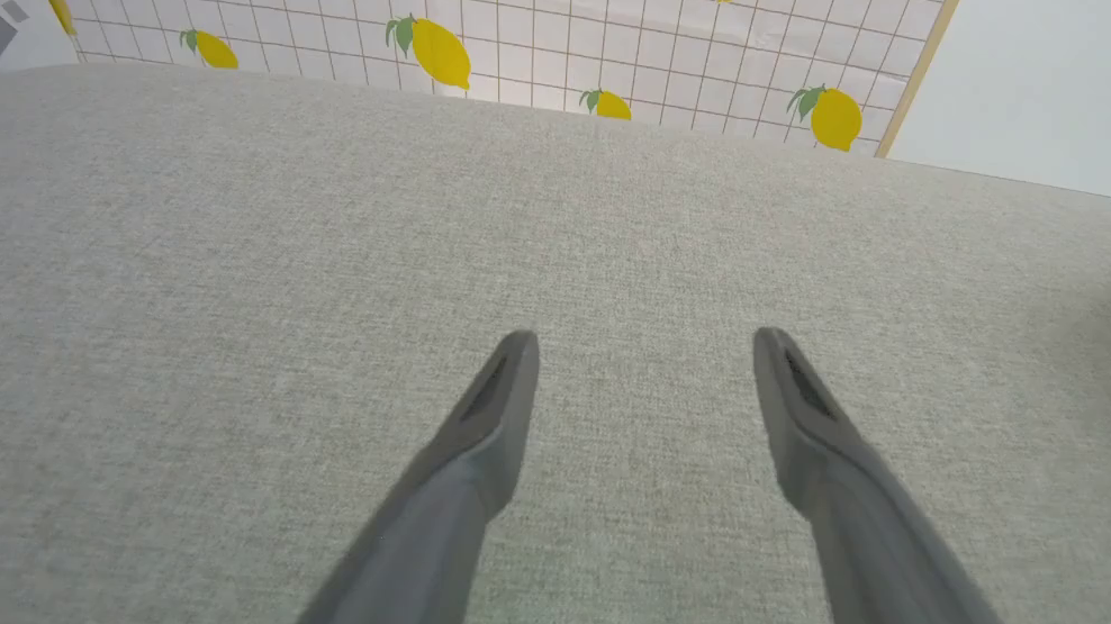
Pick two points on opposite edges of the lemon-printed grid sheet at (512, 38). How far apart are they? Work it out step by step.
Physical size ≈ 125.0 cm
Edge pixels: (73, 38), (926, 38)
Size in pixels = 926 − 73 = 853 px
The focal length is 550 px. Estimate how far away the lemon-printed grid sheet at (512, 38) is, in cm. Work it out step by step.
Distance from the camera = focal length × physical size / size in pixels = 550 × 125.0 / 853 = 80.6 cm
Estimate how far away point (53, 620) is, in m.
0.108
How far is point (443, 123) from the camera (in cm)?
30.0
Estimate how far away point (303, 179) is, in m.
0.234
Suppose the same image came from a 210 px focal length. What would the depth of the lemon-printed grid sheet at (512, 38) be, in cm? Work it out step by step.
Distance from the camera = focal length × physical size / size in pixels = 210 × 125.0 / 853 = 30.8 cm
